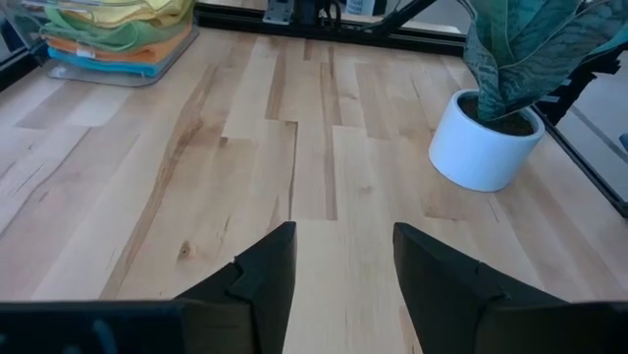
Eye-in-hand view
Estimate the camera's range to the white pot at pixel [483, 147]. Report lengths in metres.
It's about 0.326 metres away.

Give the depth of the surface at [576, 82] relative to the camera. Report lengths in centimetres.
That's 59.5 centimetres.

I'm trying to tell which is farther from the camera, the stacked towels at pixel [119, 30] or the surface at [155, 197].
I think the stacked towels at pixel [119, 30].

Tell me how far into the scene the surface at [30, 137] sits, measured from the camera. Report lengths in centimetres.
Roughly 33.2 centimetres from the viewpoint.

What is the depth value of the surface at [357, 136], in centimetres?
Around 40.0 centimetres.

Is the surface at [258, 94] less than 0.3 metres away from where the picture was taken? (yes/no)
No

